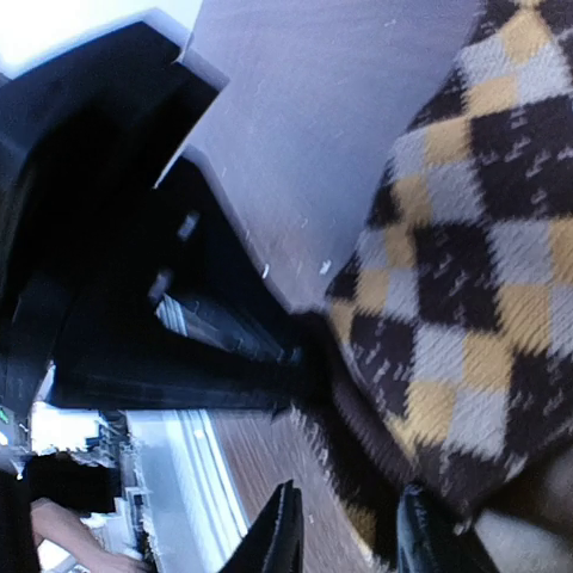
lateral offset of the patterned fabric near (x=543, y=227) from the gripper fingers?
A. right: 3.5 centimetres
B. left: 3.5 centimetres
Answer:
A
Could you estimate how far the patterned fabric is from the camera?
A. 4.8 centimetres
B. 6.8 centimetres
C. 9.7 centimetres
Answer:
B
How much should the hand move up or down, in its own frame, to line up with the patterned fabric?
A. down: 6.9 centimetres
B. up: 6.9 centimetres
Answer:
B
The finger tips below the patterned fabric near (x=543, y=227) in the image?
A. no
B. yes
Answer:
B
